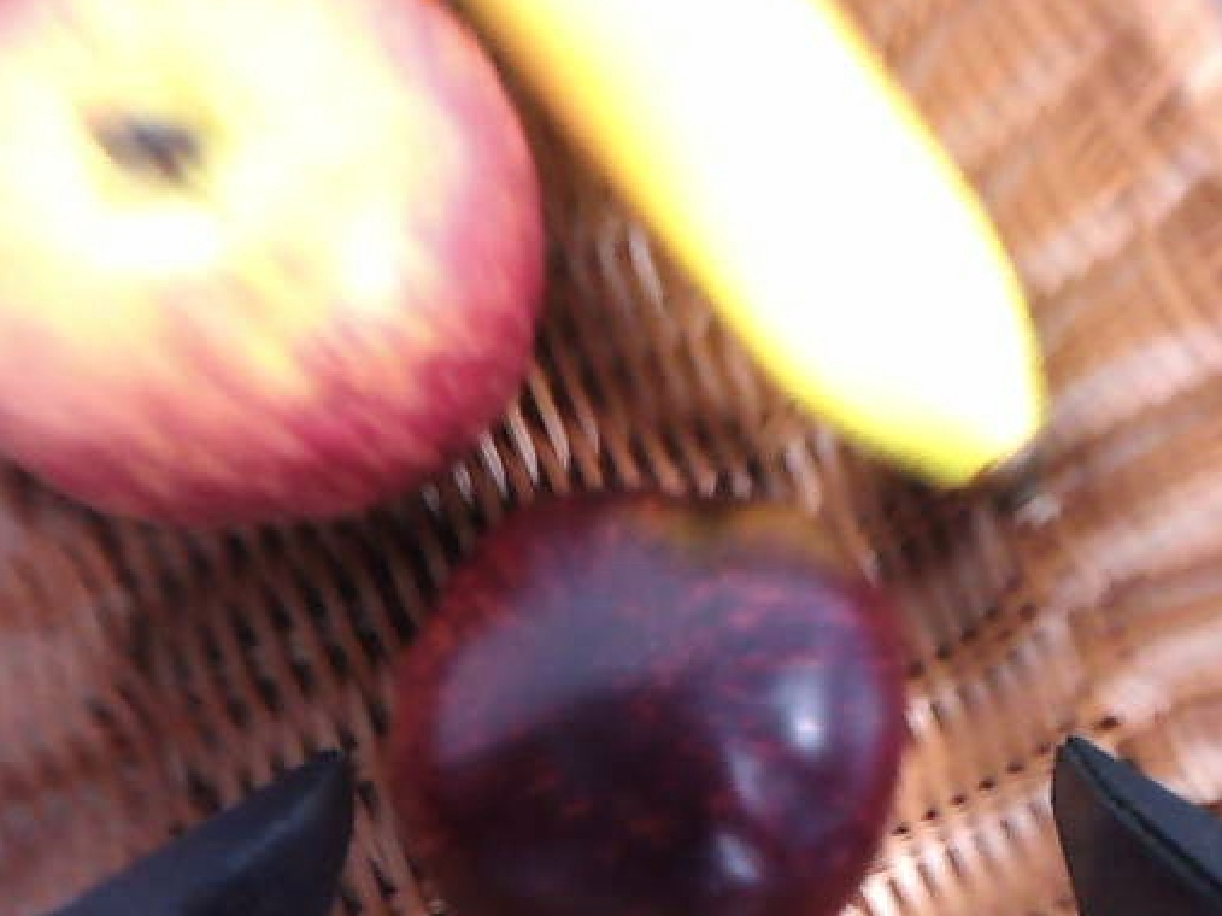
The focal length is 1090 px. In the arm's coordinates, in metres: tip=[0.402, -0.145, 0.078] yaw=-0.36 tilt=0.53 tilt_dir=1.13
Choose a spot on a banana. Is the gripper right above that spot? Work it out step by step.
Banana: pixel (762, 198)
Spot straight below the gripper: (716, 775)
Error right in the picture ≈ 0.006 m
Error up in the picture ≈ 0.069 m
Picture right, in the arm's axes = (cos(yaw), sin(yaw)) = (cos(-0.36), sin(-0.36)) = (0.936, -0.352)
Picture up, in the arm's axes = (-sin(yaw), cos(yaw)) = (0.352, 0.936)
Move = error right * picture right + error up * picture up = 0.006 * (0.936, -0.352) + 0.069 * (0.352, 0.936) = (0.030, 0.062) m
Target = tip + move = (0.402, -0.145) + (0.030, 0.062) = (0.432, -0.083) m
Length of the move = sqrt(0.030^2 + 0.062^2) = 0.069 m
Lined up (within 0.02 m)? 0.069 >= 0.02, so no
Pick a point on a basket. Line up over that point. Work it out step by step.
Basket: pixel (1172, 488)
Spot straight below the gripper: (716, 775)
Error right in the picture ≈ 0.062 m
Error up in the picture ≈ 0.036 m
Picture right, in the arm's axes = (cos(yaw), sin(yaw)) = (cos(-0.36), sin(-0.36)) = (0.936, -0.352)
Picture up, in the arm's axes = (-sin(yaw), cos(yaw)) = (0.352, 0.936)
Move = error right * picture right + error up * picture up = 0.062 * (0.936, -0.352) + 0.036 * (0.352, 0.936) = (0.071, 0.012) m
Target = tip + move = (0.402, -0.145) + (0.071, 0.012) = (0.473, -0.133) m
Length of the move = sqrt(0.071^2 + 0.012^2) = 0.072 m
Lined up before the move (within 0.02 m)? 0.072 >= 0.02, so no
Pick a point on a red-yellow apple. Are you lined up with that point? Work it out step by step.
Red-yellow apple: pixel (210, 213)
Spot straight below the gripper: (716, 775)
Error right in the picture ≈ -0.048 m
Error up in the picture ≈ 0.054 m
Picture right, in the arm's axes = (cos(yaw), sin(yaw)) = (cos(-0.36), sin(-0.36)) = (0.936, -0.352)
Picture up, in the arm's axes = (-sin(yaw), cos(yaw)) = (0.352, 0.936)
Move = error right * picture right + error up * picture up = -0.048 * (0.936, -0.352) + 0.054 * (0.352, 0.936) = (-0.026, 0.067) m
Target = tip + move = (0.402, -0.145) + (-0.026, 0.067) = (0.376, -0.078) m
Length of the move = sqrt((-0.026)^2 + 0.067^2) = 0.072 m
Lined up (within 0.02 m)? 0.072 >= 0.02, so no
